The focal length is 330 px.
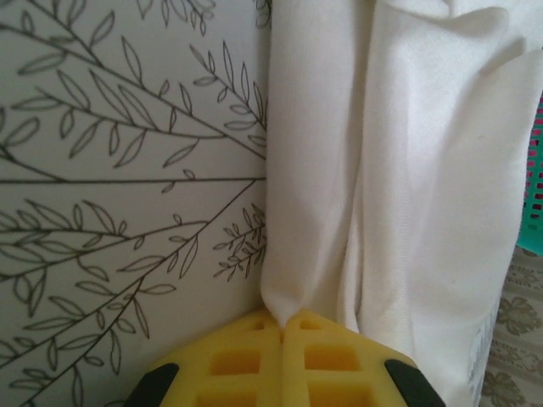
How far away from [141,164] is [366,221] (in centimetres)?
6.7

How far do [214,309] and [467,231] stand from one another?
5.40 inches

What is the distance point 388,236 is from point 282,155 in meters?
0.044

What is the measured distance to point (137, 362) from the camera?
0.067m

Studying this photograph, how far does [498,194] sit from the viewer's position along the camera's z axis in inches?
6.29

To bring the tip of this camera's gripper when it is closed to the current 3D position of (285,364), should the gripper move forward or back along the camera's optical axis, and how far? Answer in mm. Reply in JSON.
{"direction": "back", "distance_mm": 30}

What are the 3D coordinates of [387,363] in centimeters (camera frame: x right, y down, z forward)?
(2.2, 3.0, 6.3)

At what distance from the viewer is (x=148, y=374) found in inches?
2.40

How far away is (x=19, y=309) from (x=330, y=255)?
0.243ft

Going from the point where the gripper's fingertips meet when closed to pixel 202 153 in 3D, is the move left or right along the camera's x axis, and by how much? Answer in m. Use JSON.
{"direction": "left", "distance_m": 0.017}

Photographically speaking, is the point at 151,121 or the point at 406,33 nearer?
the point at 151,121

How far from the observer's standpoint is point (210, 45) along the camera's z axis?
0.067 metres

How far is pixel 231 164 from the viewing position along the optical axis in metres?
0.076

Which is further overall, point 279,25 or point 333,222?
point 333,222

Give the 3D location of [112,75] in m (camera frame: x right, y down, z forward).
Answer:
(-0.027, -0.021, 0.054)

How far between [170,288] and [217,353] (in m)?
0.017

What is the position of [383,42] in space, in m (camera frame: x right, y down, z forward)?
(0.031, -0.045, 0.092)

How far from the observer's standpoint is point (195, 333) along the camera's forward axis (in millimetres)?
76

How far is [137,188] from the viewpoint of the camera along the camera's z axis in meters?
0.061

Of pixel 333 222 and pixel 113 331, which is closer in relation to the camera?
pixel 113 331

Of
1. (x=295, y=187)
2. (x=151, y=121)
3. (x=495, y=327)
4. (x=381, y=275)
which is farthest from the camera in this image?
(x=495, y=327)

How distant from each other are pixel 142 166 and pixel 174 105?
0.013 m

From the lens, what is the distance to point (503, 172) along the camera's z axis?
0.158 m

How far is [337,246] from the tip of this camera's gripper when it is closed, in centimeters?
2.8

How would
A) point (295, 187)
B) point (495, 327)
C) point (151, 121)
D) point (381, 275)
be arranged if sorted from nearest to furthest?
point (151, 121) → point (295, 187) → point (381, 275) → point (495, 327)

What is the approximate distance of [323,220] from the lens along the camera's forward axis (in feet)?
0.293

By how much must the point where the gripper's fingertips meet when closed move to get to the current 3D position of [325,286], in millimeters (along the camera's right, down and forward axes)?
(14, -9, 7)
